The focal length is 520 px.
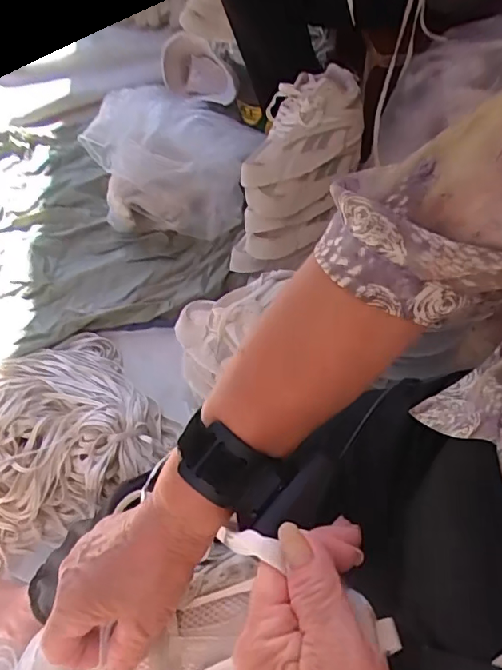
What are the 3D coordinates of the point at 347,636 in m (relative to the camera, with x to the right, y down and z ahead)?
(0.036, 0.113, 0.194)

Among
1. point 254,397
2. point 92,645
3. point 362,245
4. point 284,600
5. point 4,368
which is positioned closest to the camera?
point 284,600

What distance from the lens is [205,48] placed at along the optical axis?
4.015 feet

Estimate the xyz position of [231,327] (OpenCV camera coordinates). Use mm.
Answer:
(-22, -9, 589)

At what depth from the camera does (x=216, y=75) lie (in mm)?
1247

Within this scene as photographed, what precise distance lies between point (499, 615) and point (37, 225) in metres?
1.23

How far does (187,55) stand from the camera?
4.246ft

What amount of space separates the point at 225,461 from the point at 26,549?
2.157ft

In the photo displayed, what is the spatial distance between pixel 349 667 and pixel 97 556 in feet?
0.54

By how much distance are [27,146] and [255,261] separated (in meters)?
0.91

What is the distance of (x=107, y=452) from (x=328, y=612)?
0.61 m

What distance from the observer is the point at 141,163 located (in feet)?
3.43

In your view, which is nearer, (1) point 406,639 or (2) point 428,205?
(2) point 428,205

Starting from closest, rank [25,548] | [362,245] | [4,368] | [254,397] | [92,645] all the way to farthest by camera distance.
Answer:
[362,245], [254,397], [92,645], [25,548], [4,368]

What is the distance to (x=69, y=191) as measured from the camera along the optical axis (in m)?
1.29

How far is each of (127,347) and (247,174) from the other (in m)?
0.38

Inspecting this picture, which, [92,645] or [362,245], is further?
[92,645]

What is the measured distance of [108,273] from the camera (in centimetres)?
106.5

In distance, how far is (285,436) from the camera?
0.28 m

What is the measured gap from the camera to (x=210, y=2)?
1.00 meters

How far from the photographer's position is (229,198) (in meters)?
1.11

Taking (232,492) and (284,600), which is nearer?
(284,600)

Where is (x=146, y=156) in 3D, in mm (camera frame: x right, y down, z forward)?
(-208, -356, 1037)
